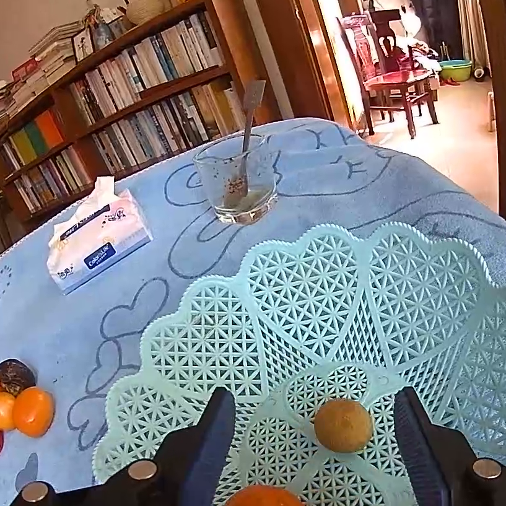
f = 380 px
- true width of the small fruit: 27 millimeters.
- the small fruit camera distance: 165 millimeters.
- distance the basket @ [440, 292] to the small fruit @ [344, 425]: 82 millimeters.
